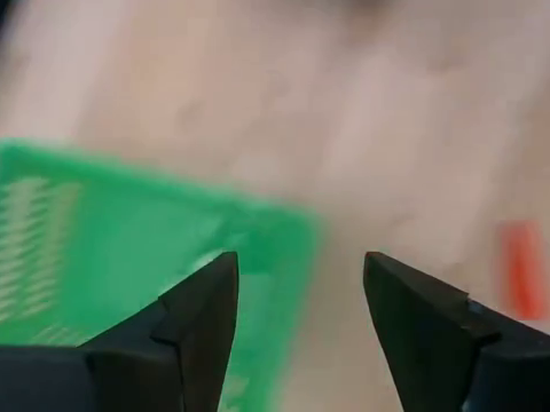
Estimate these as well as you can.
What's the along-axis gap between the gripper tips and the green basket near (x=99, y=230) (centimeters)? 10.5 centimeters from the fingertips.
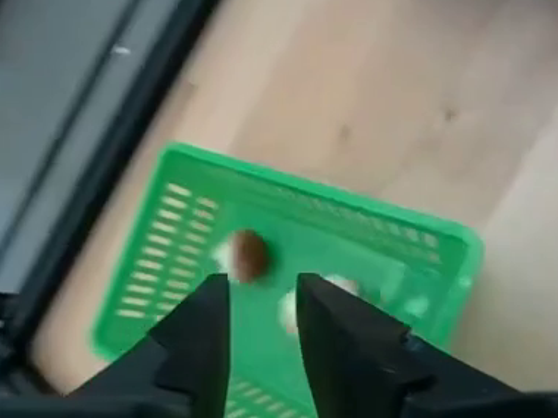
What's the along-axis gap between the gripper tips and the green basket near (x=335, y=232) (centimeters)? 12.9 centimeters from the fingertips.
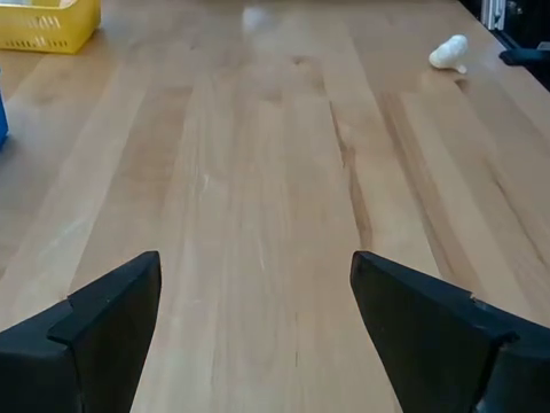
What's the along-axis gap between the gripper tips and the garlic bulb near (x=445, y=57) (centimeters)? 34.4 centimeters from the fingertips.
